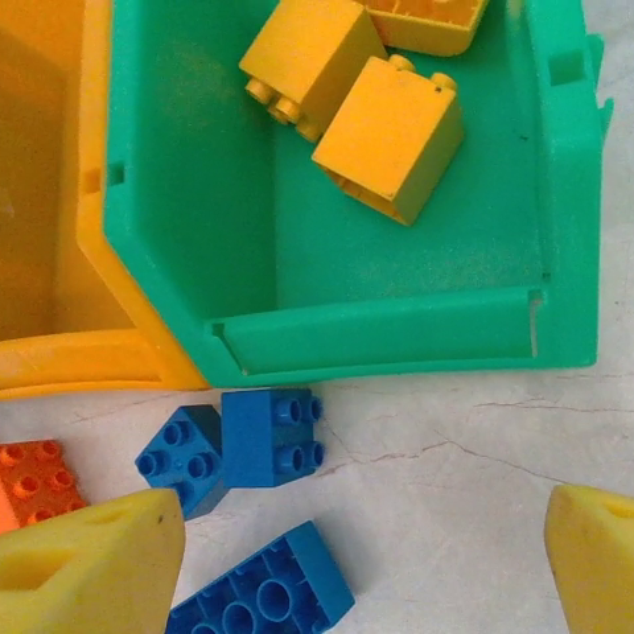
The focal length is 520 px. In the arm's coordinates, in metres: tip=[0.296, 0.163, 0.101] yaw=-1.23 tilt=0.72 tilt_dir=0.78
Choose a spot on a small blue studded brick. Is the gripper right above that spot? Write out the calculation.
Small blue studded brick: pixel (271, 448)
Spot straight below the gripper: (454, 465)
Offset right in the image ≈ -0.053 m
Offset up in the image ≈ 0.007 m
Image right, in the arm's axes = (cos(yaw), sin(yaw)) = (cos(-1.23), sin(-1.23)) = (0.334, -0.942)
Image up, in the arm's axes = (-sin(yaw), cos(yaw)) = (0.942, 0.334)
Move = offset right × image right + offset up × image up = -0.053 × (0.334, -0.942) + 0.007 × (0.942, 0.334) = (-0.011, 0.052) m
New position = tip + move = (0.296, 0.163) + (-0.011, 0.052) = (0.285, 0.215) m
Distance to move = √((-0.011)² + 0.052²) = 0.053 m
Lined up (within 0.02 m)? 0.053 ≥ 0.02, so no
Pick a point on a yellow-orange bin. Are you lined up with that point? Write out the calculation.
Yellow-orange bin: pixel (45, 316)
Spot straight below the gripper: (454, 465)
Offset right in the image ≈ -0.185 m
Offset up in the image ≈ 0.064 m
Image right, in the arm's axes = (cos(yaw), sin(yaw)) = (cos(-1.23), sin(-1.23)) = (0.334, -0.942)
Image up, in the arm's axes = (-sin(yaw), cos(yaw)) = (0.942, 0.334)
Move = offset right × image right + offset up × image up = -0.185 × (0.334, -0.942) + 0.064 × (0.942, 0.334) = (-0.002, 0.196) m
New position = tip + move = (0.296, 0.163) + (-0.002, 0.196) = (0.294, 0.359) m
Distance to move = √((-0.002)² + 0.196²) = 0.196 m
Lined up (within 0.02 m)? 0.196 ≥ 0.02, so no
